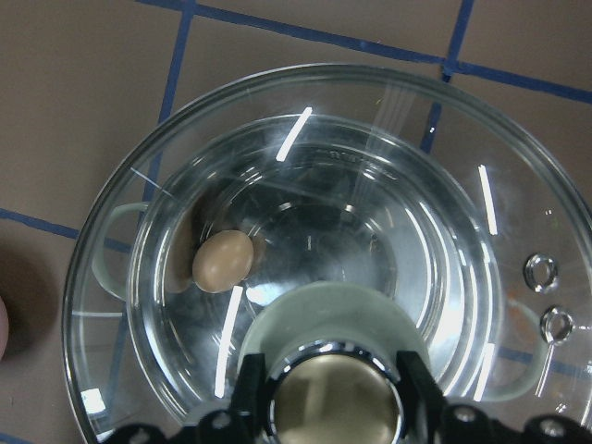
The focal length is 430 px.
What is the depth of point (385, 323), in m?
0.157
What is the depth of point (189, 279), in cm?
27.8
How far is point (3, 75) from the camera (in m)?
0.426
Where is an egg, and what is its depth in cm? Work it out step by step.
Location: (223, 261)
Opposite edges: (196, 282), (250, 239)
Span in the image = √((250 - 196)² + (282 - 239)²) = 69 px
Physical span ≈ 4.8 cm
Depth = focal length · physical span / span in the image = 430 · 4.8 / 69 = 29.9 cm
